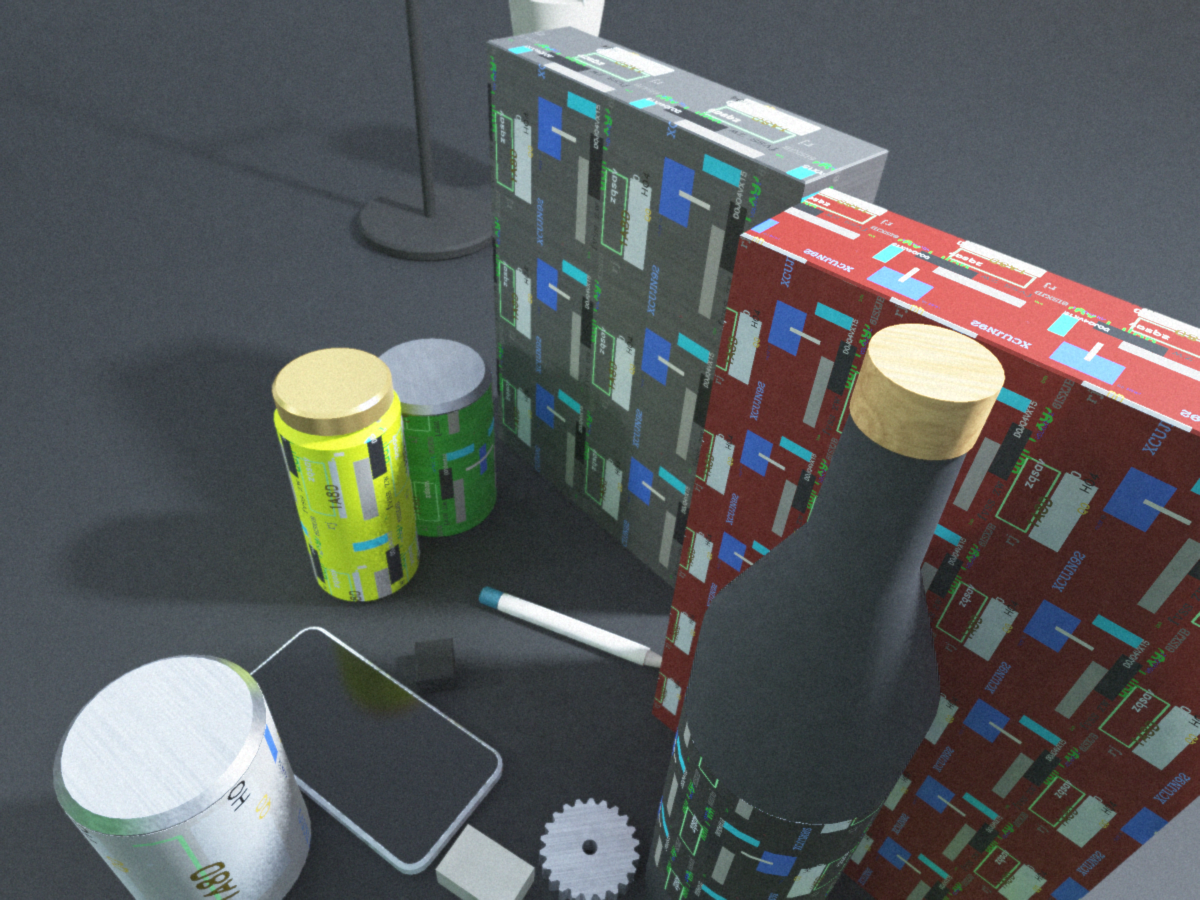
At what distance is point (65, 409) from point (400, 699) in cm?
37.2

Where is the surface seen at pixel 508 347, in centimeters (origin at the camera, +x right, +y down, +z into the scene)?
(-6.1, -6.8, 54.9)

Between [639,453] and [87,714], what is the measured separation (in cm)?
29.3

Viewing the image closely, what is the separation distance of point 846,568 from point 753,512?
0.342ft

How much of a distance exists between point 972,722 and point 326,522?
324 millimetres

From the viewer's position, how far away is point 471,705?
45.1cm

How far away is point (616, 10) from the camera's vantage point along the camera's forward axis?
152.3 centimetres

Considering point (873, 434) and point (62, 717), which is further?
point (62, 717)

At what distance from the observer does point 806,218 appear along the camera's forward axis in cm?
27.4

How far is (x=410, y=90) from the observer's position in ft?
3.776

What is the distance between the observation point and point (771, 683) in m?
0.237

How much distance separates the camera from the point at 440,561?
525 millimetres

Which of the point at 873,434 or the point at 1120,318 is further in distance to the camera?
the point at 1120,318

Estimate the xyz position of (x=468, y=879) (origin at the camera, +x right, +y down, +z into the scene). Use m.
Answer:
(-0.059, 0.192, 0.370)

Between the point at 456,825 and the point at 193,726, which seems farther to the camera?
the point at 456,825

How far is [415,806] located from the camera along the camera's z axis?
0.399m

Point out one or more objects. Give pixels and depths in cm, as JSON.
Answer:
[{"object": "phone", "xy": [374, 749], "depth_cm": 42.0}, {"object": "can", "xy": [446, 433], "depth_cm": 47.9}]

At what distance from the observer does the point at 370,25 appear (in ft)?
4.483
